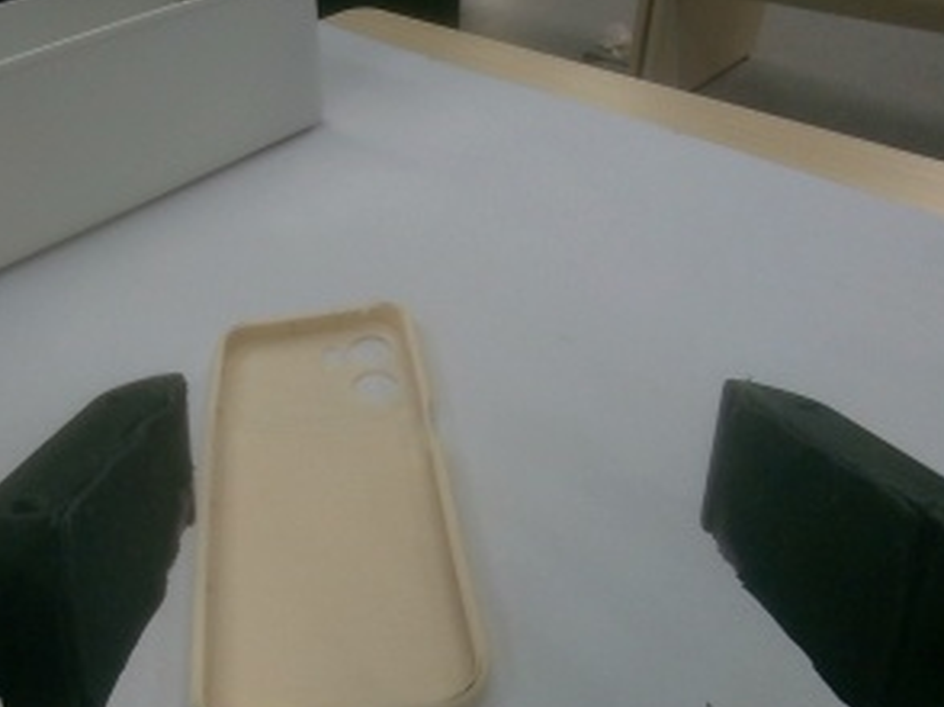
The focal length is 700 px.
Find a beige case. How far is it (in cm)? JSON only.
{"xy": [335, 644], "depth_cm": 20.0}
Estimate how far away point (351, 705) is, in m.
0.188
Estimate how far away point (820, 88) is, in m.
1.921
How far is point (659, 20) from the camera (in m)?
1.705
